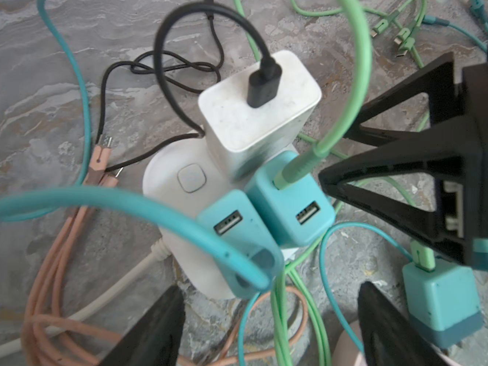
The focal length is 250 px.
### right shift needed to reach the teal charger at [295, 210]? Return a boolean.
true

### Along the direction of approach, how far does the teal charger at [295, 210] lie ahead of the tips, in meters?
The teal charger at [295, 210] is 0.030 m ahead.

